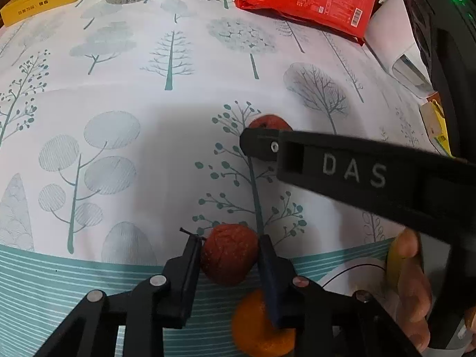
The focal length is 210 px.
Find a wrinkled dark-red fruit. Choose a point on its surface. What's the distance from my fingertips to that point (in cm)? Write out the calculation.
Where the fingertips would meet: at (225, 243), depth ~ 13.1 cm
Wrinkled dark-red fruit: at (229, 254), depth ~ 10.2 cm
Ahead = object depth - fingertip depth = 10.2 - 13.1 = -2.9 cm
Right of the fingertips ~ 0.2 cm
Down from the fingertips ~ -0.2 cm
Total distance = sqrt(ahead**2 + right**2 + down**2) = sqrt((-2.9)**2 + 0.2**2 + (-0.2)**2) = 2.9 cm
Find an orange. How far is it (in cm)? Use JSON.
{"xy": [261, 329], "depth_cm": 9.1}
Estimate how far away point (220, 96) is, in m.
0.166
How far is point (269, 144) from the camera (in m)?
0.116
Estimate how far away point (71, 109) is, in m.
0.129
